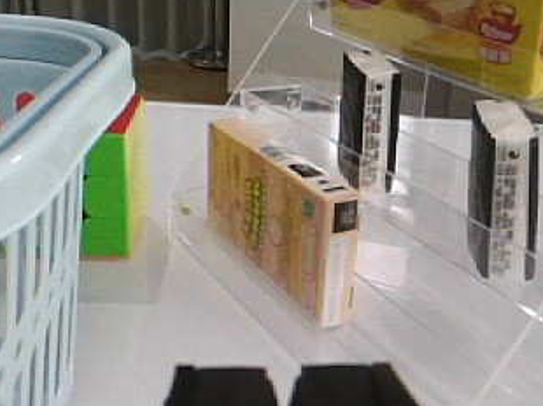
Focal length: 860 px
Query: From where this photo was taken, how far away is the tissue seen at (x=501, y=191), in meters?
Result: I'd say 0.394 m.
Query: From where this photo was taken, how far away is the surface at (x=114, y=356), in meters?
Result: I'd say 0.478 m.
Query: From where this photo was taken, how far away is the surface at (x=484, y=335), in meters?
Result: I'd say 0.508 m.
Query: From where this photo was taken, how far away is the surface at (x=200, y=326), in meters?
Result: I'd say 0.508 m.
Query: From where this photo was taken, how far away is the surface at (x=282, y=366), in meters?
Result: I'd say 0.472 m.
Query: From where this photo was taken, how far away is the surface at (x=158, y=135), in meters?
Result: I'd say 0.816 m.
